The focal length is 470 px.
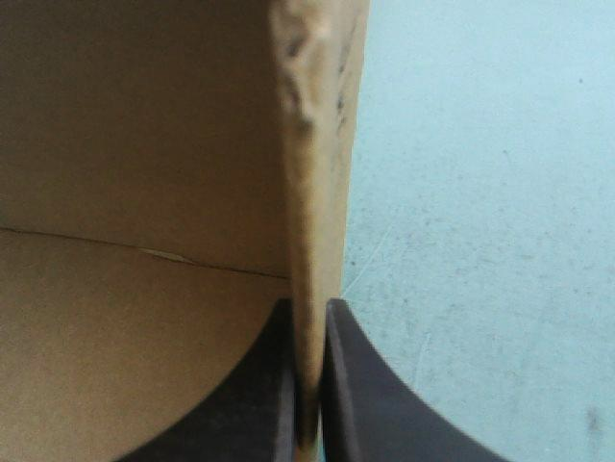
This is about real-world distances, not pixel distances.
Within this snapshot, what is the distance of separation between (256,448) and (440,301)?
0.593 feet

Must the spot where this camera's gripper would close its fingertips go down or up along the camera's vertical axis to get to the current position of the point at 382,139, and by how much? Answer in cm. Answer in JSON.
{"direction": "up", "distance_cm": 7.4}

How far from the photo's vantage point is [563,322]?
222 millimetres

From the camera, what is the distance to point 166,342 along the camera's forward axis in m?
0.209

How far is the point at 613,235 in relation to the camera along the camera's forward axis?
248 mm

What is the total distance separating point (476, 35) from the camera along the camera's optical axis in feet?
1.116

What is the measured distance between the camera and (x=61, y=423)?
0.634 feet

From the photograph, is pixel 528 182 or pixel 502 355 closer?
pixel 502 355

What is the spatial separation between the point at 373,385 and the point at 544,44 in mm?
329

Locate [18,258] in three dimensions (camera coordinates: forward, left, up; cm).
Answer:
(23.5, 14.1, -2.4)

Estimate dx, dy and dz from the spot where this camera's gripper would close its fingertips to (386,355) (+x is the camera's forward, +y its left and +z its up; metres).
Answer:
(0.090, -0.035, -0.033)

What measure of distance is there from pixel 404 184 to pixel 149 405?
16.8cm

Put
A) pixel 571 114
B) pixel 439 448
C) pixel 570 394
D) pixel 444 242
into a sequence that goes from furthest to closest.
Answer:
pixel 571 114
pixel 444 242
pixel 570 394
pixel 439 448

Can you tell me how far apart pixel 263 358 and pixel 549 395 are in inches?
6.59

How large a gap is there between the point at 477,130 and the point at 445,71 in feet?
0.177

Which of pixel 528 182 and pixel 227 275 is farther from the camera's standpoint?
pixel 528 182

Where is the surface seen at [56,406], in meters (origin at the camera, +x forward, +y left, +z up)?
(0.197, 0.102, -0.081)

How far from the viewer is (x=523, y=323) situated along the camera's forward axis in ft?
0.726

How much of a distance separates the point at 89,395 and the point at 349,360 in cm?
15.5

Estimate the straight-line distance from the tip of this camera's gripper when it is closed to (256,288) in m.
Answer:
0.105

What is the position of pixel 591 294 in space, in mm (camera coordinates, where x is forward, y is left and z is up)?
(230, -137, -41)

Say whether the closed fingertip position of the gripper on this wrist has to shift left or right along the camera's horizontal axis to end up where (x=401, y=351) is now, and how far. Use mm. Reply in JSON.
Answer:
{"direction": "right", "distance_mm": 41}

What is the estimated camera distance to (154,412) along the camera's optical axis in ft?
0.636

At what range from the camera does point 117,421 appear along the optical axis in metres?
0.193

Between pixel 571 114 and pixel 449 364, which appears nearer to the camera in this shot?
pixel 449 364

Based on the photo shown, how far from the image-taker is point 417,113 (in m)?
0.298

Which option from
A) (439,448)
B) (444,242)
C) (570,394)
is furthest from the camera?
(444,242)
